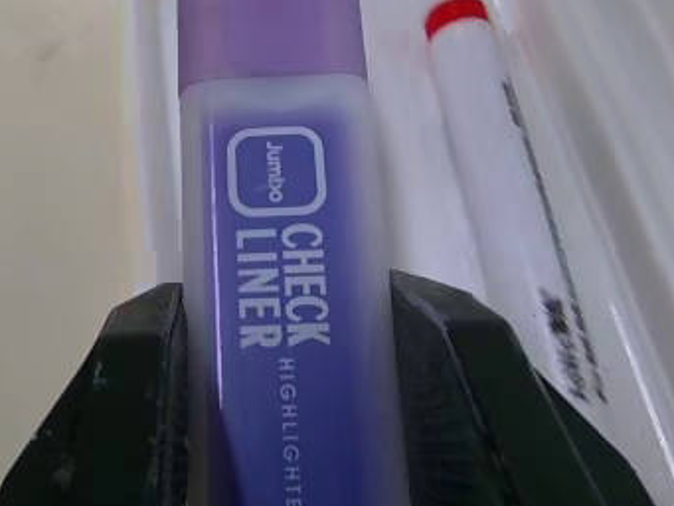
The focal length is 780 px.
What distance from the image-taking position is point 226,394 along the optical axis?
8.4 centimetres

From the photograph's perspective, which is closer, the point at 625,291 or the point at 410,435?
the point at 410,435

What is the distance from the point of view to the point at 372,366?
8.7 cm

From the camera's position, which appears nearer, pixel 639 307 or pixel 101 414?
pixel 101 414

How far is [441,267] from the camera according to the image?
0.490ft

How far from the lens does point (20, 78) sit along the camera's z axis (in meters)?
0.170

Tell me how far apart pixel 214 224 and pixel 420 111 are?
0.270 feet

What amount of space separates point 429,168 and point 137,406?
98mm

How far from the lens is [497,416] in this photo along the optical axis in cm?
7.1

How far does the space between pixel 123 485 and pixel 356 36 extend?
6.5 centimetres

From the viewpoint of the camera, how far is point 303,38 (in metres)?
0.099

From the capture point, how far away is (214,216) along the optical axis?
9.0cm

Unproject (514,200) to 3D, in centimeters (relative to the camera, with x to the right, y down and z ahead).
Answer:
(3.2, -1.0, 15.0)

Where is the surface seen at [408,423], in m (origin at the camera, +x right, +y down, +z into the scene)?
(0.007, 0.018, 0.088)

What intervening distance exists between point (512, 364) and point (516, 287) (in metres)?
0.066

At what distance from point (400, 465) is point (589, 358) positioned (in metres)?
0.065

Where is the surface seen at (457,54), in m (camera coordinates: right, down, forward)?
(0.024, -0.040, 0.162)

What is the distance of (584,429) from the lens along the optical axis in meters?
0.074

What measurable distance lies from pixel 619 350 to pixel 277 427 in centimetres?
8.4

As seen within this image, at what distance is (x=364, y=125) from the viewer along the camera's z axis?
9.7 cm

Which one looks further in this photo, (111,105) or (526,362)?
(111,105)
